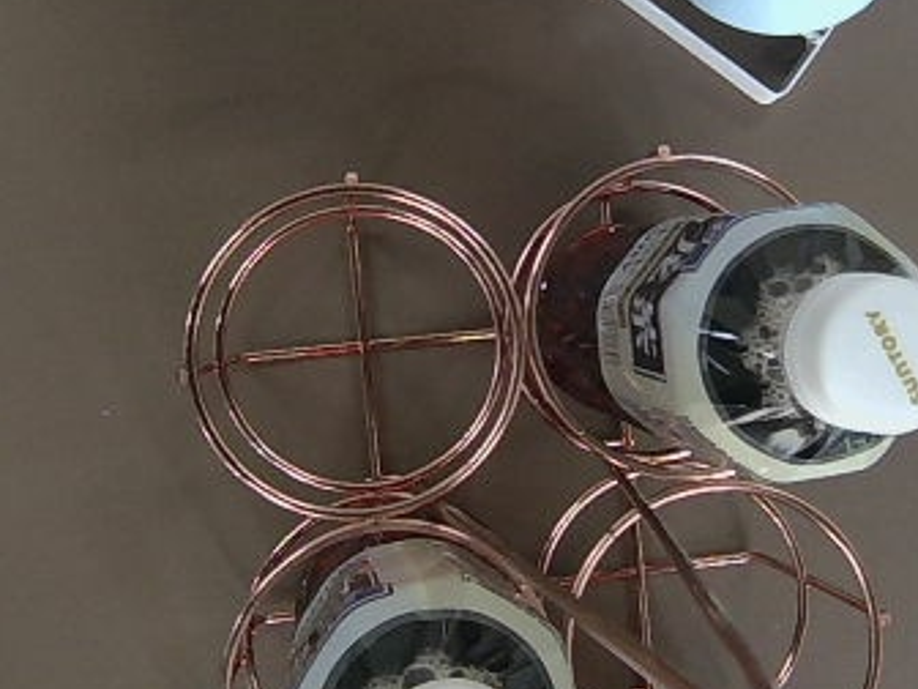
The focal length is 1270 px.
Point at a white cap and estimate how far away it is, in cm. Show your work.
Location: (872, 343)
Endpoints: (874, 274), (874, 433)
Size in pixels = 433 - 274 = 159 px
Actual size ≈ 3.0 cm
Depth = focal length · actual size / size in pixels = 1270 · 3.0 / 159 = 24.0 cm
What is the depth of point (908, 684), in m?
0.460
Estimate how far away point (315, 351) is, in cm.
43.8
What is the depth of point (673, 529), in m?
0.453
